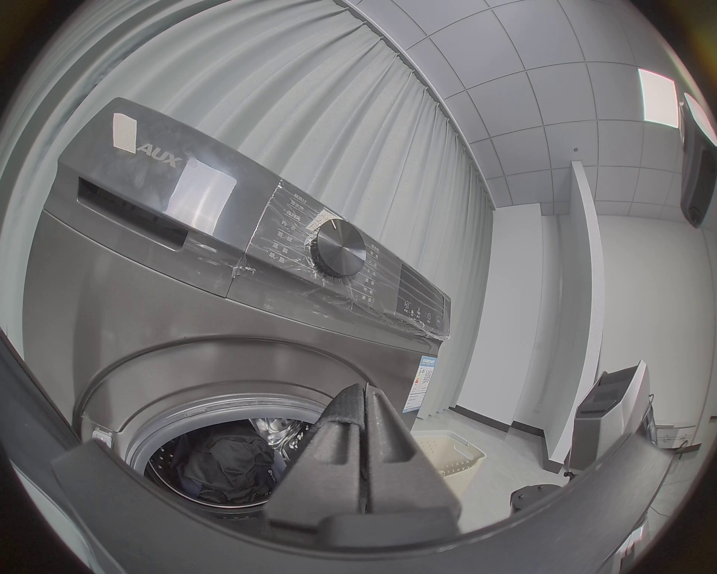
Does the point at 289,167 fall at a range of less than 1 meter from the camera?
yes
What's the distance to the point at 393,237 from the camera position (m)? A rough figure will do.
1.05
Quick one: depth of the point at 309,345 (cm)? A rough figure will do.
19
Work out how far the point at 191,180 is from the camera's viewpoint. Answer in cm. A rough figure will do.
11
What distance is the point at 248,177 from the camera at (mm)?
143
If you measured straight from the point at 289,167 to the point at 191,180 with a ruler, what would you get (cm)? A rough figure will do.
71
